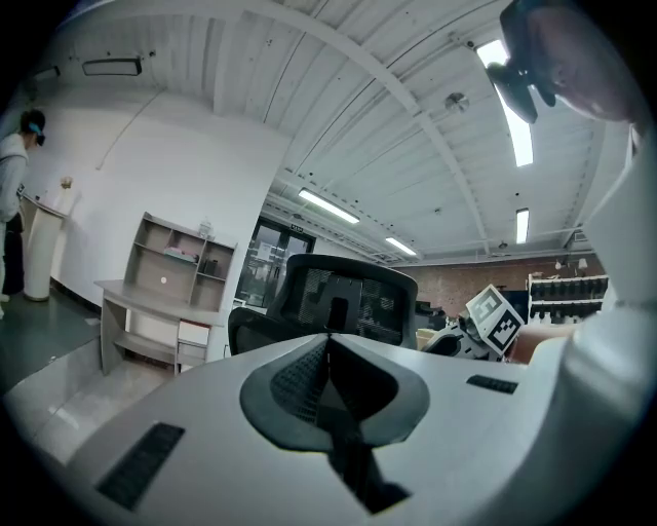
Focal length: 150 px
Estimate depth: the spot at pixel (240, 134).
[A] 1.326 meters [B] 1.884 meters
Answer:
[A] 1.326 meters
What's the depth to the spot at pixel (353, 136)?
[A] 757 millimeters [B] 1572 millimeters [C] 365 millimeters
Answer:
[B] 1572 millimeters
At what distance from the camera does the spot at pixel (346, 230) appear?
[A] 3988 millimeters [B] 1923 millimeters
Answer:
[A] 3988 millimeters
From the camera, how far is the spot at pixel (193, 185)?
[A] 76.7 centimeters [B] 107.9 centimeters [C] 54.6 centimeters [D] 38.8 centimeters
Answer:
[B] 107.9 centimeters
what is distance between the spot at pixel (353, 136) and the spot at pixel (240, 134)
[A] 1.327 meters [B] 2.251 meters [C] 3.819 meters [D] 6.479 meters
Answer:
[A] 1.327 meters
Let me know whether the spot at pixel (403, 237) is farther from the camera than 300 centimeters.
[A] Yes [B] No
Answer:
[A] Yes
